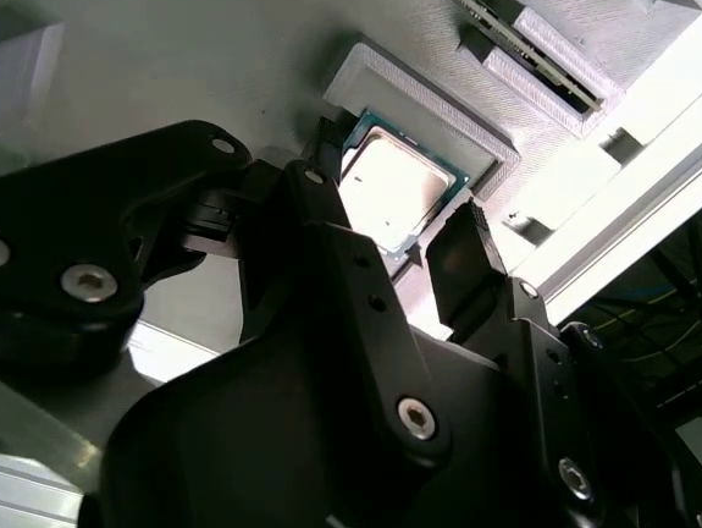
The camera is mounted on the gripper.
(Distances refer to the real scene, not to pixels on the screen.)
Please estimate how far the spot at pixel (401,262) lies from the spot at pixel (636,26).
Answer: Approximately 9.5 cm.
Work out how far the spot at pixel (110,120) is from the camera's viewpoint.
Answer: Approximately 14.6 cm.
What's the range from the camera to the spot at pixel (637,95)?
Answer: Approximately 14.8 cm.
Please report the distance between the lens and the spot at pixel (578,5).
Answer: Approximately 12.6 cm.
What is the depth value of the spot at pixel (578,169)?
Answer: Approximately 16.3 cm.
